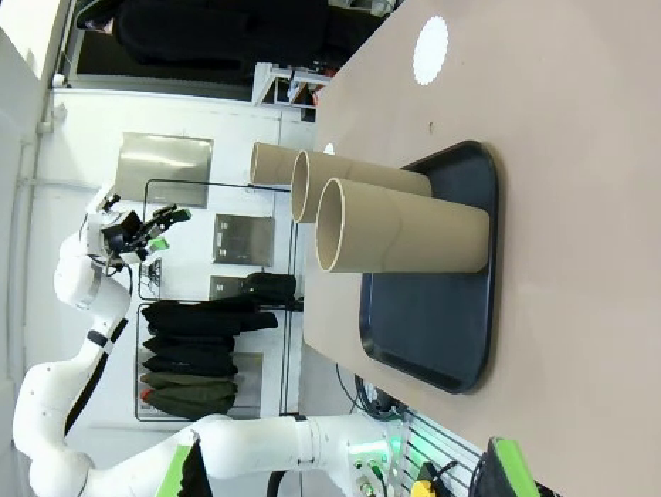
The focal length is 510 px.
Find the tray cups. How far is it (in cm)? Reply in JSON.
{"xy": [402, 230], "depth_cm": 44.3}
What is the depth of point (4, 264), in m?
3.421
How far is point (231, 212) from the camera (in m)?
4.174
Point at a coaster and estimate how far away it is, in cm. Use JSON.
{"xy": [433, 47], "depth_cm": 59.9}
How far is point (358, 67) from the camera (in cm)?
88.7
